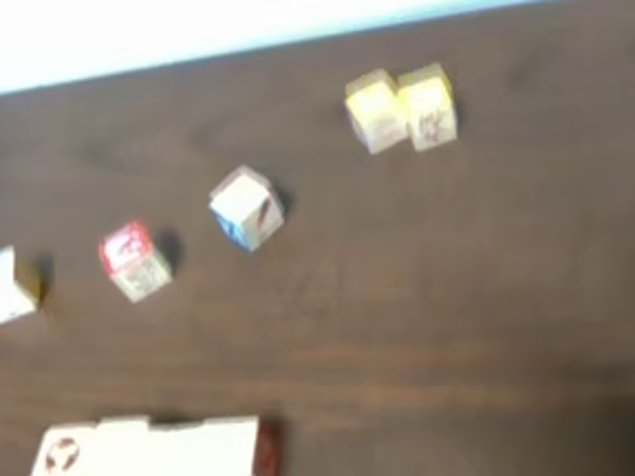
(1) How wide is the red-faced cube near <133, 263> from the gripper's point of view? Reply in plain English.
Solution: The real width of the red-faced cube near <133, 263> is roughly 3.3 centimeters.
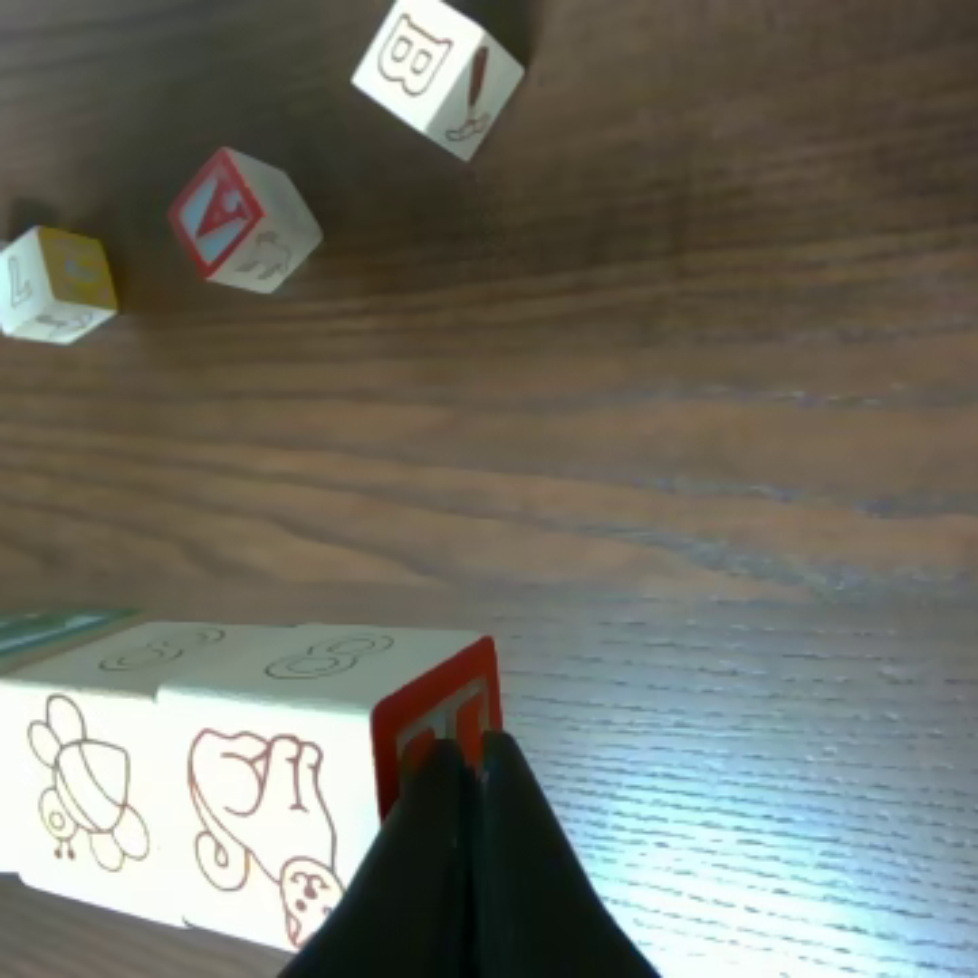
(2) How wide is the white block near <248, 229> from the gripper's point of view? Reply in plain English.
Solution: The real width of the white block near <248, 229> is roughly 4.0 centimeters.
